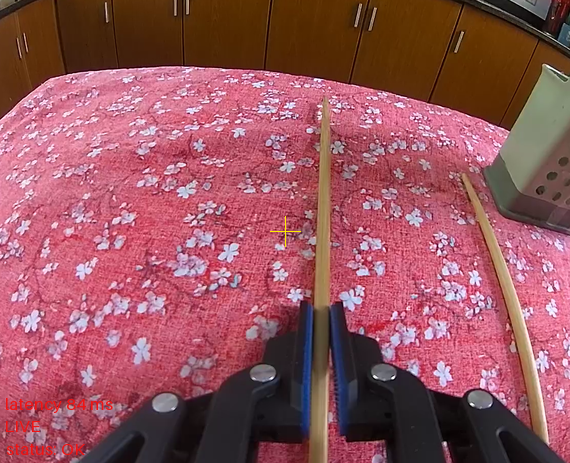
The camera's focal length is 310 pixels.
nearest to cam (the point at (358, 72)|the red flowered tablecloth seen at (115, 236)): the red flowered tablecloth seen at (115, 236)
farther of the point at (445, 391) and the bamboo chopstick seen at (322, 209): the bamboo chopstick seen at (322, 209)
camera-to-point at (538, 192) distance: 0.164m
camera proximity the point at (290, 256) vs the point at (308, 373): the point at (308, 373)
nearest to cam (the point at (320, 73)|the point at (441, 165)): the point at (441, 165)
